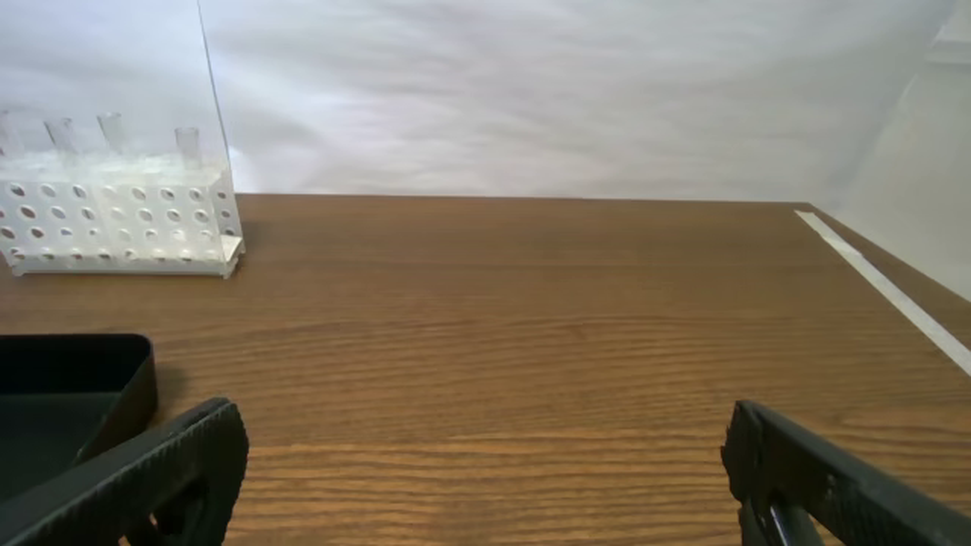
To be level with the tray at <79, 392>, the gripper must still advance 13.6 centimetres.
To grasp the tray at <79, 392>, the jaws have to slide left.
